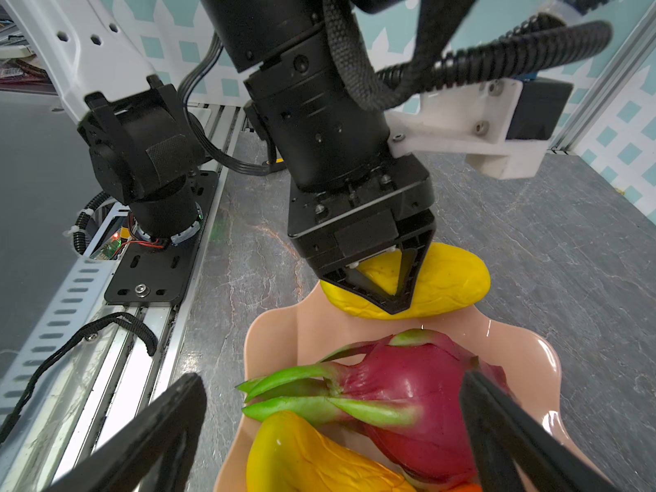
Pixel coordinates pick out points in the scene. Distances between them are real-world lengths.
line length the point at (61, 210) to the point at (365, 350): 15 inches
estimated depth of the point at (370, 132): 5 inches
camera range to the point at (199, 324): 11 inches
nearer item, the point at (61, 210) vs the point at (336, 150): The point at (336, 150)
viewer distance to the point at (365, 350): 9 inches
